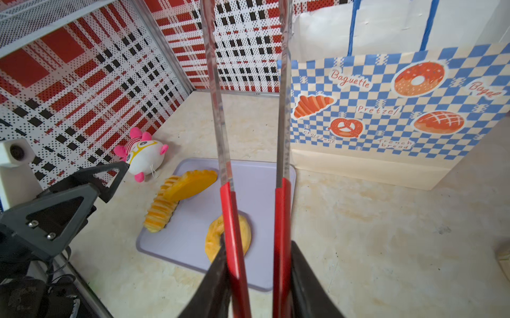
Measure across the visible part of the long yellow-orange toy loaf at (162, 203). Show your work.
Real span ≈ 5.9 cm
Edges: (154, 199), (174, 209)
Apparent span = √((174 - 154)² + (209 - 199)²) = 22 px
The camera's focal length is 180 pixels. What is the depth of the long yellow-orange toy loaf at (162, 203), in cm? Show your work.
Depth = focal length × real span / apparent span = 180 × 5.9 / 22 = 48.3 cm
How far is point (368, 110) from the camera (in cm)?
26.6
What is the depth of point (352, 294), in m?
0.299
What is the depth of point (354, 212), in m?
0.371
